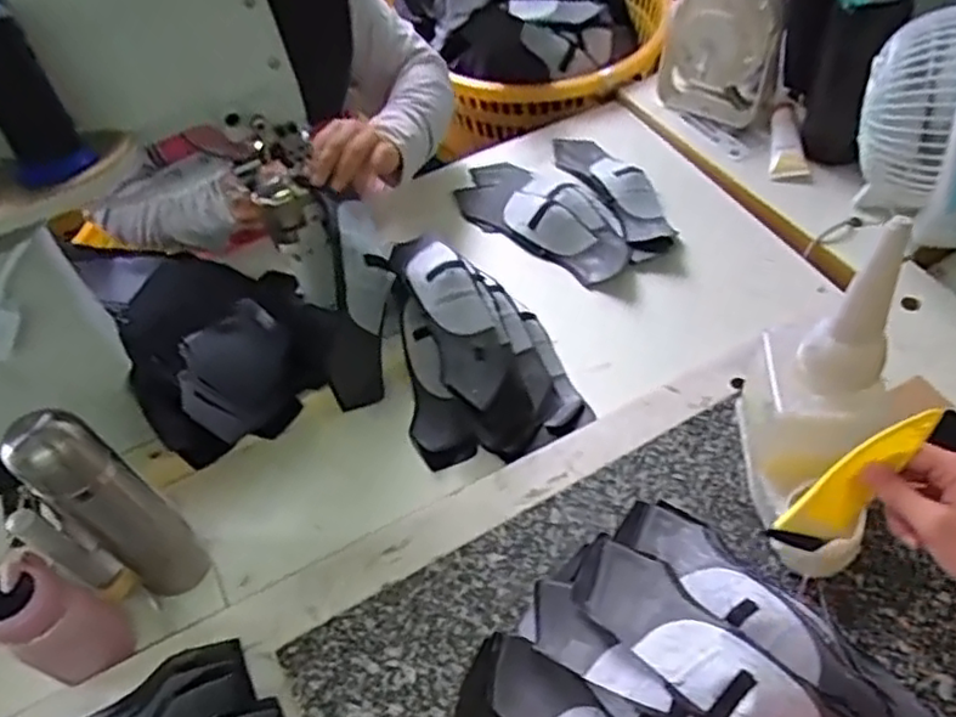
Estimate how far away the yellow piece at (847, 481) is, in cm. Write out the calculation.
Endpoints: (801, 538), (935, 408)
Physical size ~ 13.1 cm
Size in pixels = sqrt((935 - 801)**2 + (538 - 408)**2) = 187 px
Focal length ~ 740 px
Distance = focal length * physical size / size in pixels = 740 * 13.1 / 187 = 51.8 cm
